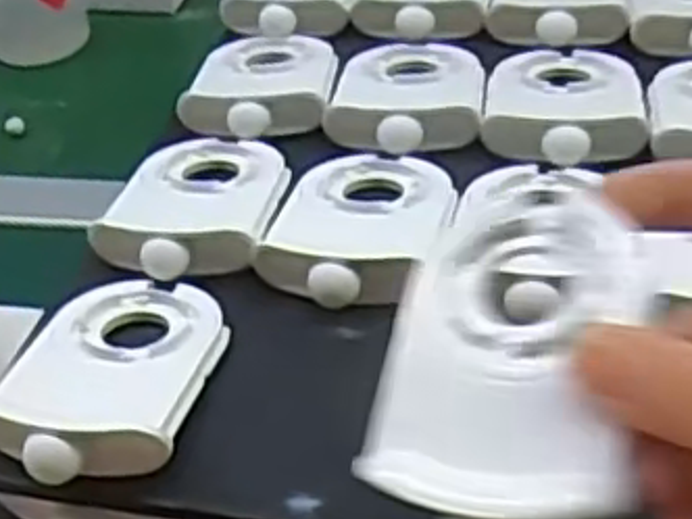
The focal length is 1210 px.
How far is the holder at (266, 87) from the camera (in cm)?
50.2
